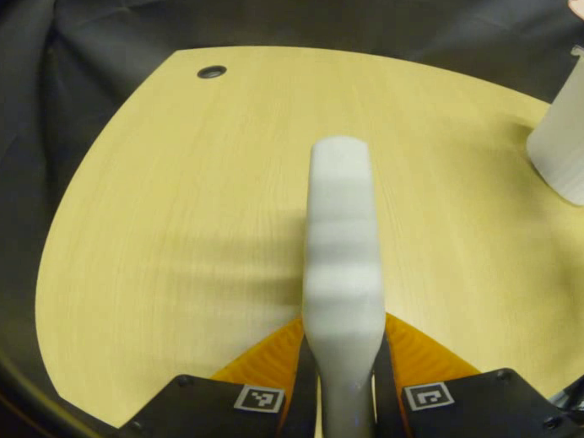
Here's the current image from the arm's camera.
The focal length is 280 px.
Give a pixel on the wooden desktop, and its distance along the optical axis in cm.
Answer:
(173, 224), 24 cm
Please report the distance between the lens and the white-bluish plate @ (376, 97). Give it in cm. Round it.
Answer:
not visible
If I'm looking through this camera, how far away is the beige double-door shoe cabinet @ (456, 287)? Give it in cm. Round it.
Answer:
not in frame
